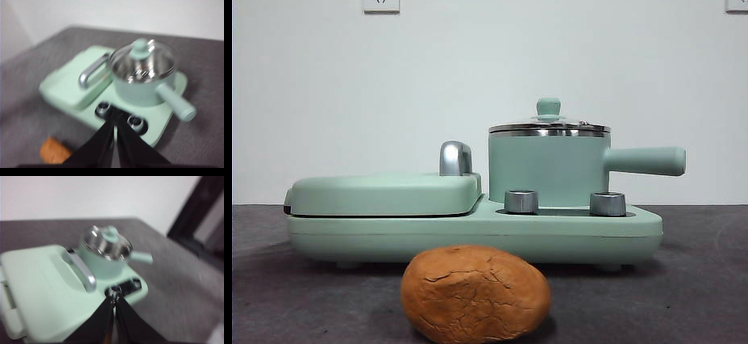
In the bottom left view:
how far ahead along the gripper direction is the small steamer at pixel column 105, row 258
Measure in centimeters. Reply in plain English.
Moving straight along its axis, the tool tip reaches the level of the small steamer at pixel column 105, row 258 after 27.6 cm.
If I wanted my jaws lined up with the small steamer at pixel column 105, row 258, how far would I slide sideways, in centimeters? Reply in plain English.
The lateral shift required before the jaws line up with the small steamer at pixel column 105, row 258 is 2.5 cm to the left.
